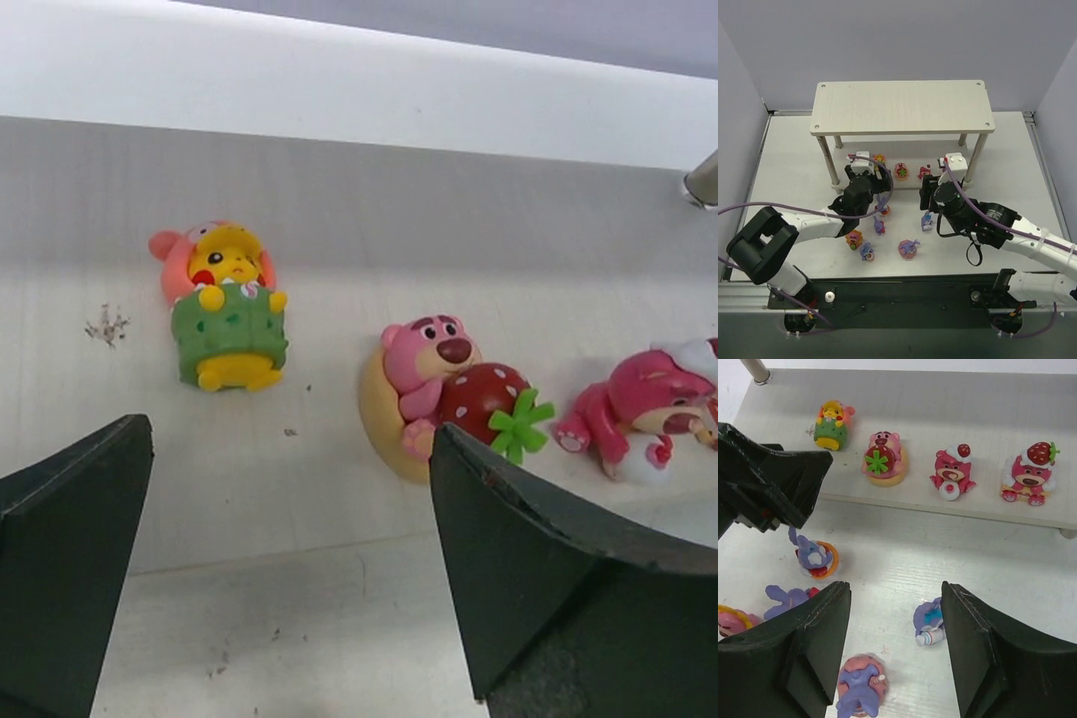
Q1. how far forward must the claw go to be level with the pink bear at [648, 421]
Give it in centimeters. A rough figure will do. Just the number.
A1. 4

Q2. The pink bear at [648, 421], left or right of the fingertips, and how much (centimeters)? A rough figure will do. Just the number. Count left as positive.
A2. -13

